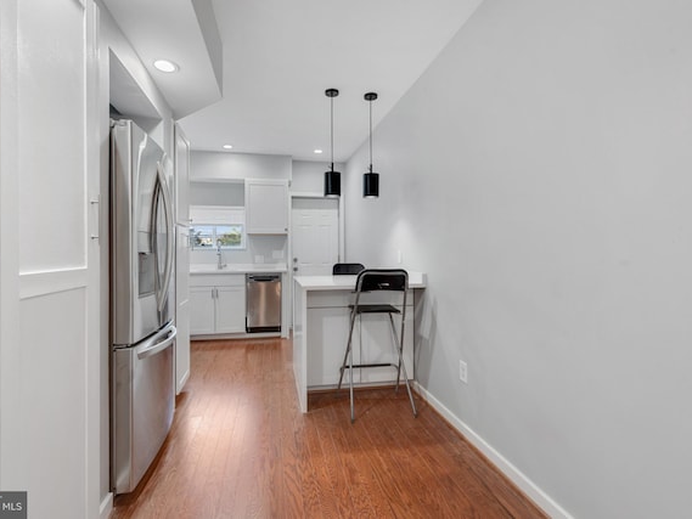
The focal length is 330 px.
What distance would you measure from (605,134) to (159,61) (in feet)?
7.49

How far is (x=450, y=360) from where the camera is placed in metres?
2.28

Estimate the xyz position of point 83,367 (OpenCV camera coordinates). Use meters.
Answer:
(-0.96, 0.39, 1.16)

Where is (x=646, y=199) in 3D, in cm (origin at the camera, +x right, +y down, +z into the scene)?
(99, -20, 113)

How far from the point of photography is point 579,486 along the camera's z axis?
1362 mm

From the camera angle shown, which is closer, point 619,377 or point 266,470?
point 619,377

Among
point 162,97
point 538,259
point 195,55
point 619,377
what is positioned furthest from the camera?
point 162,97

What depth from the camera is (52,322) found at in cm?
100

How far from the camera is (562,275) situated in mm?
1440

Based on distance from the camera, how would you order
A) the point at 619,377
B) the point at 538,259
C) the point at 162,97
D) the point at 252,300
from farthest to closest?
the point at 252,300
the point at 162,97
the point at 538,259
the point at 619,377

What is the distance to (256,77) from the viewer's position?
2.73 m

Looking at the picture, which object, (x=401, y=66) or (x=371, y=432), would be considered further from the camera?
(x=401, y=66)

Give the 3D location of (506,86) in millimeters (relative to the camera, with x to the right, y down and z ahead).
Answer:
(836, -904, 1768)

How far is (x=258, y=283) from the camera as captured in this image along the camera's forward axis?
14.7 ft

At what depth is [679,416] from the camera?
41.3 inches

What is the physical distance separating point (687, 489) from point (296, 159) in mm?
4999

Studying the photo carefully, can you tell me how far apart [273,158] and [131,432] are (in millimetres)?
4040

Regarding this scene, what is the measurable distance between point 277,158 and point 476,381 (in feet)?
13.2

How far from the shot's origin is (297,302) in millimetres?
2998

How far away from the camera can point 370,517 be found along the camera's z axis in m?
1.44

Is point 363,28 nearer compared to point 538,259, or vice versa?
point 538,259

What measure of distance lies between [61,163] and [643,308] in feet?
6.51

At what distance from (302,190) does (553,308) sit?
425 cm
